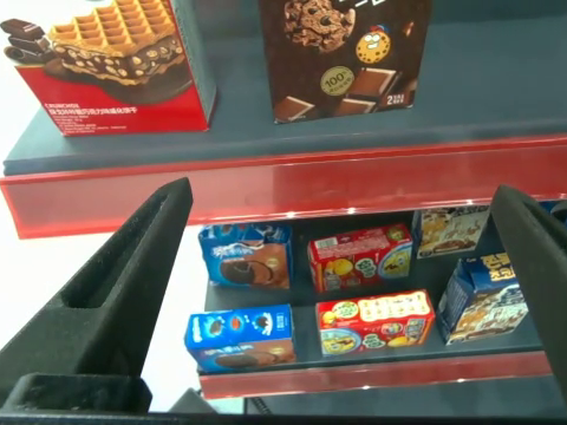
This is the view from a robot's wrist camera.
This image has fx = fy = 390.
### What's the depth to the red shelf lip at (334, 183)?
About 22.2cm

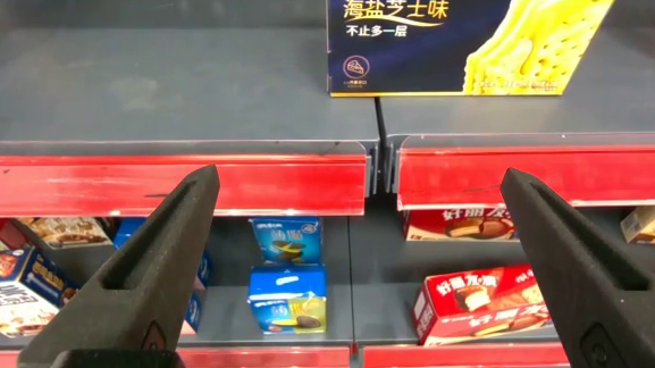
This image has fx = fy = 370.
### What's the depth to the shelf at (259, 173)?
About 22.6cm

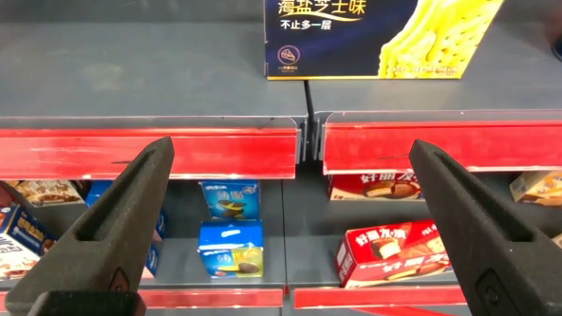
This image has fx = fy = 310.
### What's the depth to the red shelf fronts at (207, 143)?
About 22.3cm

